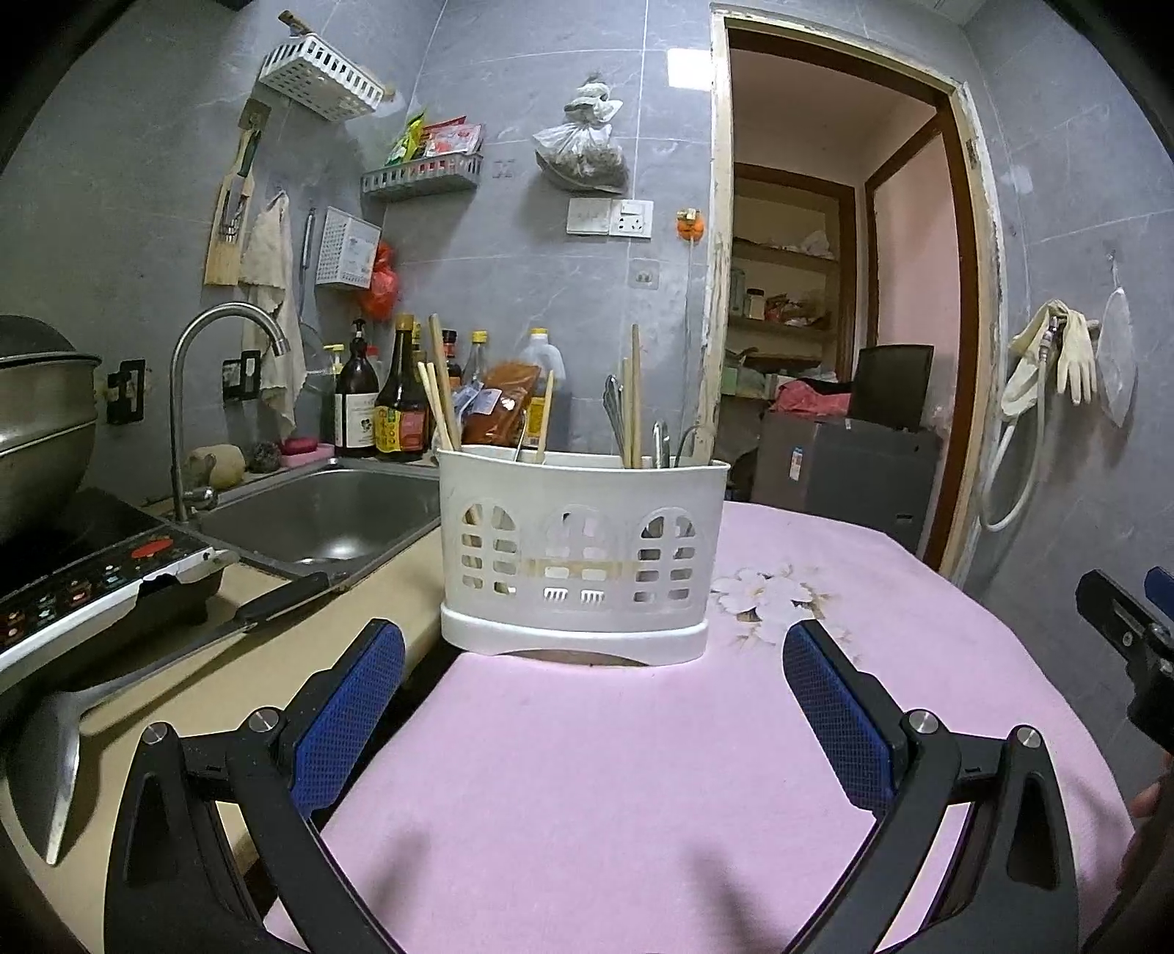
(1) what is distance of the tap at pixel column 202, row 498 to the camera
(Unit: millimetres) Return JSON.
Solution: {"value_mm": 387}
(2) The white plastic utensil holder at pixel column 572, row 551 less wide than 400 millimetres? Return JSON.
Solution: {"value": true}
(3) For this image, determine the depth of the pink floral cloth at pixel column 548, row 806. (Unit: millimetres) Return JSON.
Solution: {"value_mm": 160}
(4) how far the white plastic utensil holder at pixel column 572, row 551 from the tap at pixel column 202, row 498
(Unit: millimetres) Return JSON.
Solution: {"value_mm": 468}
